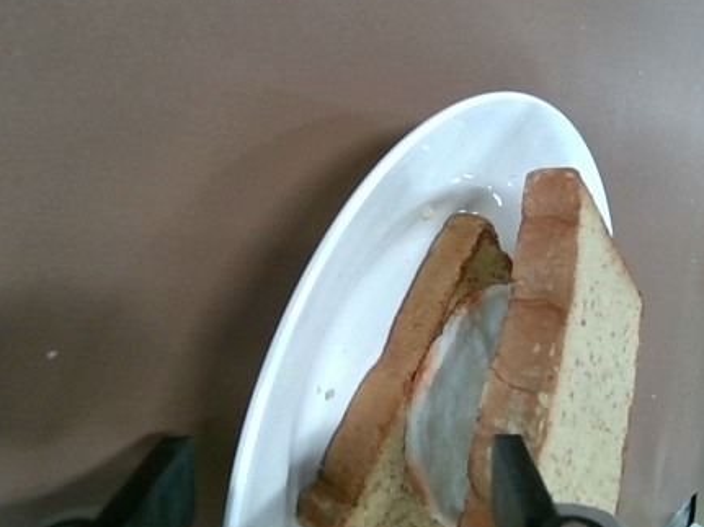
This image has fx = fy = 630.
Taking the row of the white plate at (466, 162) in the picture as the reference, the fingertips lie below it.
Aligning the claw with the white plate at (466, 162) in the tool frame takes 37 mm to the right and 77 mm up.
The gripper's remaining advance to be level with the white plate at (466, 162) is 42 mm.
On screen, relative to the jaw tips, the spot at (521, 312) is higher.
